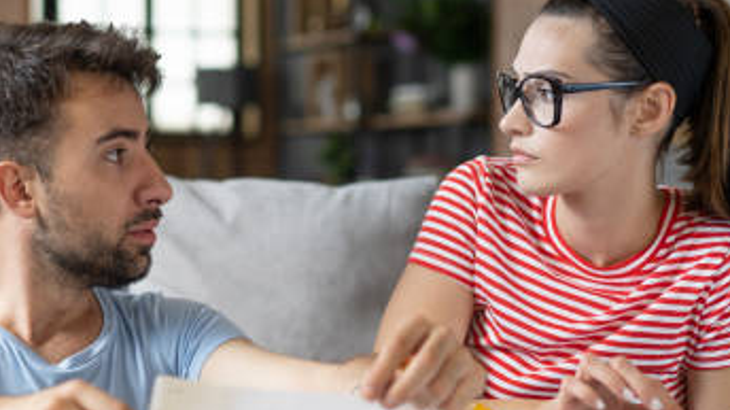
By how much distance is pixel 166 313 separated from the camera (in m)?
1.54

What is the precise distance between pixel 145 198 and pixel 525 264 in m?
0.50

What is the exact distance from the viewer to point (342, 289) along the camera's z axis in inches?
90.9

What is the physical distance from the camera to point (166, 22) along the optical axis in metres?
9.67

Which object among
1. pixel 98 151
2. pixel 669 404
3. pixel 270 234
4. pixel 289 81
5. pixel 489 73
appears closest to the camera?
pixel 669 404

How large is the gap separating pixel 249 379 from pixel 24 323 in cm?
24

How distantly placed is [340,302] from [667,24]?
2.73ft

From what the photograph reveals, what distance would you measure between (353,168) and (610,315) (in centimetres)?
671

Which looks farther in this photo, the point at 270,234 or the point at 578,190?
the point at 270,234

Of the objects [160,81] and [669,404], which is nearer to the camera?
[669,404]

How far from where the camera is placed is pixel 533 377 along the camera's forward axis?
64.6 inches

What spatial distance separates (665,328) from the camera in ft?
5.37

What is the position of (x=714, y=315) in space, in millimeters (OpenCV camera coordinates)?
(402, 128, 1661)

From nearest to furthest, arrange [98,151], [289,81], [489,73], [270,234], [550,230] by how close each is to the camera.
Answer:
[98,151]
[550,230]
[270,234]
[489,73]
[289,81]

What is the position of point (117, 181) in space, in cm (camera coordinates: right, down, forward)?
(-25, -2, 144)

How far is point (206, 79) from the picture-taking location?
29.0 feet

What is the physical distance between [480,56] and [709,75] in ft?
19.5

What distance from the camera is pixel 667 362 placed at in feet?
5.43

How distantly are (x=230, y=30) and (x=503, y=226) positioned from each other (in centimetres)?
832

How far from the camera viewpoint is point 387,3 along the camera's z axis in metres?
8.62

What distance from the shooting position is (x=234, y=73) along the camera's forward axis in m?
8.79

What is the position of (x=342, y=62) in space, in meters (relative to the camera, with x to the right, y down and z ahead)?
(-0.14, -0.87, 8.73)

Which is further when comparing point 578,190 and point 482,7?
point 482,7
